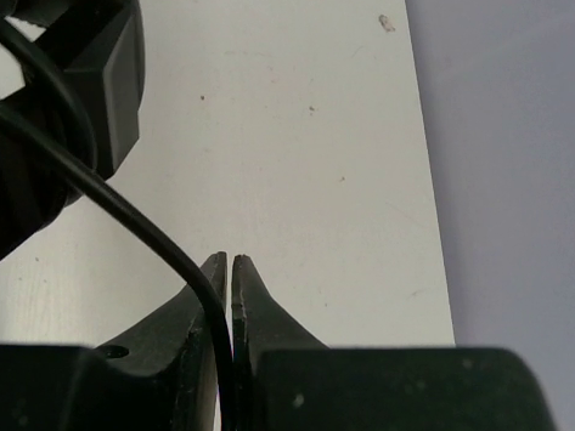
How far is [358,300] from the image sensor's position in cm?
55.5

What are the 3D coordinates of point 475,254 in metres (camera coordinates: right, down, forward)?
(0.244, 0.051, 0.639)

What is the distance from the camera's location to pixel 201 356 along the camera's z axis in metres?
0.072

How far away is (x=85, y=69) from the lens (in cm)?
7.4

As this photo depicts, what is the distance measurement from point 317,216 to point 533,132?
27.9 cm

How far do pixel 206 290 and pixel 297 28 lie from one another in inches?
21.54

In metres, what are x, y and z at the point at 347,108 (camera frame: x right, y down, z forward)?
(0.074, -0.135, 0.610)

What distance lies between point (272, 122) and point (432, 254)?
0.933 ft

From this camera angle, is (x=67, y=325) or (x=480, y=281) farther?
(x=480, y=281)

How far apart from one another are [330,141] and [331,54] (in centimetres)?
12.2

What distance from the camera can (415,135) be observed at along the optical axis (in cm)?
68.0

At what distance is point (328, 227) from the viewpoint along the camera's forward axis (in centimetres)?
55.1

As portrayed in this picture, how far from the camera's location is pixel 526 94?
1.947 ft

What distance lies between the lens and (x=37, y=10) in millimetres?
139

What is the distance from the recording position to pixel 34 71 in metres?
0.069

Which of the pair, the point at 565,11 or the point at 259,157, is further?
the point at 565,11

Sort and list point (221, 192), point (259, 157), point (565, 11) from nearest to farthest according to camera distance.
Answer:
point (221, 192) < point (259, 157) < point (565, 11)

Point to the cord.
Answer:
(66,160)
